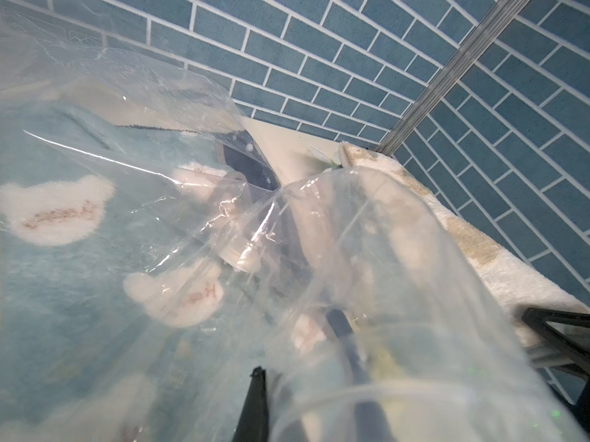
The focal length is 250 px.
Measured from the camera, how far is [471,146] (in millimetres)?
606

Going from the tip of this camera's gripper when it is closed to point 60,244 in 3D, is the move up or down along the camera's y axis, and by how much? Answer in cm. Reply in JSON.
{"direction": "up", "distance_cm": 4.2}

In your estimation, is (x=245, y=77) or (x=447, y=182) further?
(x=447, y=182)

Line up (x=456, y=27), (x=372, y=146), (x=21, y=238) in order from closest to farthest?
(x=21, y=238) → (x=456, y=27) → (x=372, y=146)

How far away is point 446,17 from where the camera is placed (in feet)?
1.779

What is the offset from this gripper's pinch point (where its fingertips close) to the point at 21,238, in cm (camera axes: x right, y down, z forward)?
(-14.4, -4.7, 3.1)

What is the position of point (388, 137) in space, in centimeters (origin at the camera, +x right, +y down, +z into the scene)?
(25.8, -21.7, 73.8)

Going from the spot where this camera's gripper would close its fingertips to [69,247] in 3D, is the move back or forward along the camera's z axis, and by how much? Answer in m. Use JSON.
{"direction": "forward", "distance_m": 0.044}

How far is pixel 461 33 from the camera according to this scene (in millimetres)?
582

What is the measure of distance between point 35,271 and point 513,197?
0.717 m

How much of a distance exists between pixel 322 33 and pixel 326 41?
0.016 meters

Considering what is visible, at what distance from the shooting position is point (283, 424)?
2.51 inches

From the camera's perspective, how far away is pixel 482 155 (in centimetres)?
59.0

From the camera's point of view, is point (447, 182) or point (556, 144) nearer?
point (556, 144)

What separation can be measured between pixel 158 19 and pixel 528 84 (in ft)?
2.194

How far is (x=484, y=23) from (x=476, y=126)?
0.188 m

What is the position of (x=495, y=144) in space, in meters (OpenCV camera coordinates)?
(0.413, -0.147, 0.571)

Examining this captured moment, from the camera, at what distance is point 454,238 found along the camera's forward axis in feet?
1.169

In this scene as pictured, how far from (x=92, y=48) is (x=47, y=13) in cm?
5.3

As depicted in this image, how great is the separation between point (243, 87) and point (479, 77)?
1.682ft

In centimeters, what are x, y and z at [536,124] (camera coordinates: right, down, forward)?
(44.7, -16.7, 52.3)

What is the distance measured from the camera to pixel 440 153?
659 millimetres

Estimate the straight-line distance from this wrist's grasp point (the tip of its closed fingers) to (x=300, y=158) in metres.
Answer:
0.449

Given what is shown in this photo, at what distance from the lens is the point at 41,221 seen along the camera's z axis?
0.427 feet

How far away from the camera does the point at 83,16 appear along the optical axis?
0.325 meters

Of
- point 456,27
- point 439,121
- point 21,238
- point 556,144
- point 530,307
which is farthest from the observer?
point 439,121

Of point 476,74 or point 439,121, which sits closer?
point 476,74
